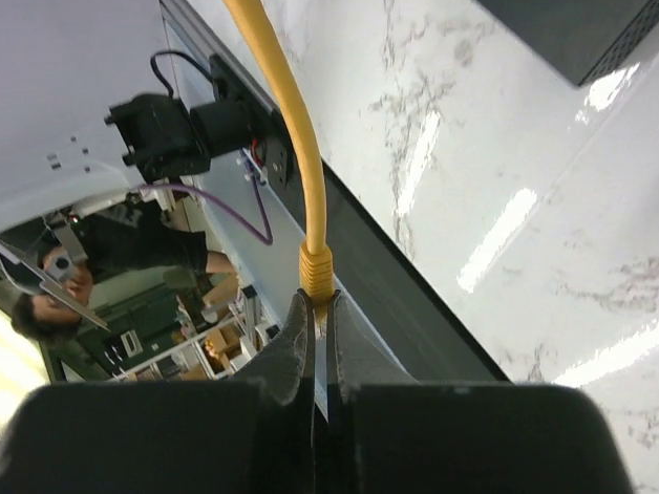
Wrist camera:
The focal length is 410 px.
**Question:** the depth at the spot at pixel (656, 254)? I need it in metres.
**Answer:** Looks like 0.176 metres.

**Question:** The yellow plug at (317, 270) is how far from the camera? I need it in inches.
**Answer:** It's about 5.2 inches away.

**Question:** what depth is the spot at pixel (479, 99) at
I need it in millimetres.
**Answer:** Approximately 220 millimetres.

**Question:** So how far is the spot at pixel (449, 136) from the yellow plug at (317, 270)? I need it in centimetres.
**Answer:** Best guess: 15.9 centimetres.

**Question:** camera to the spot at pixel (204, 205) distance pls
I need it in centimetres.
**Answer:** 99.5 centimetres, roughly.

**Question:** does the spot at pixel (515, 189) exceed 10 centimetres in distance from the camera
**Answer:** Yes

